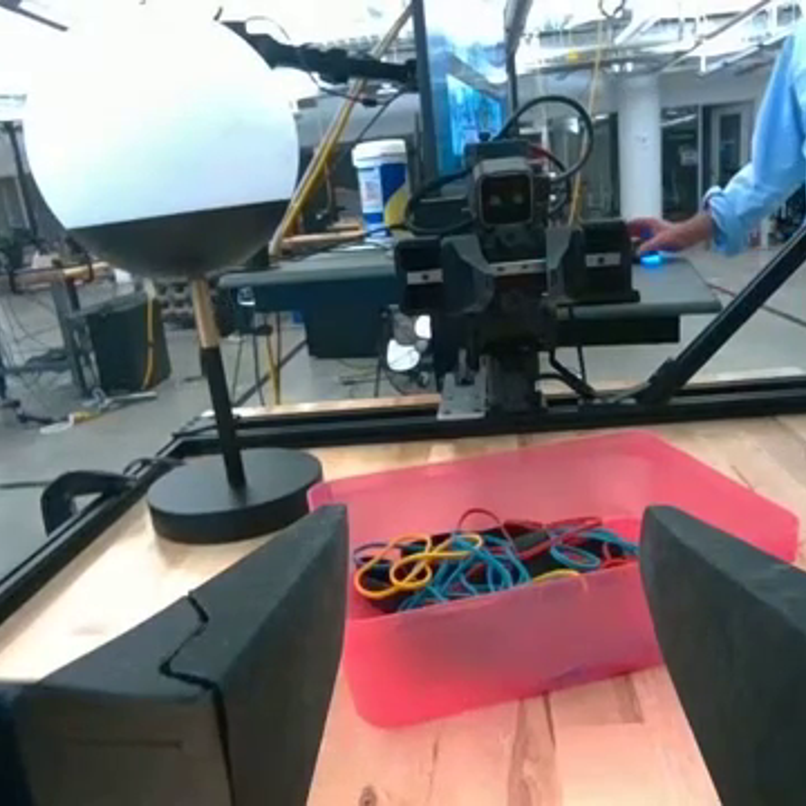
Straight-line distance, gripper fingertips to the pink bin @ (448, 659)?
Close to 27.6 centimetres.
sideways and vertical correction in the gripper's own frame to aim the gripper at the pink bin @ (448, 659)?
Go 0.2 centimetres left and 18.6 centimetres down.
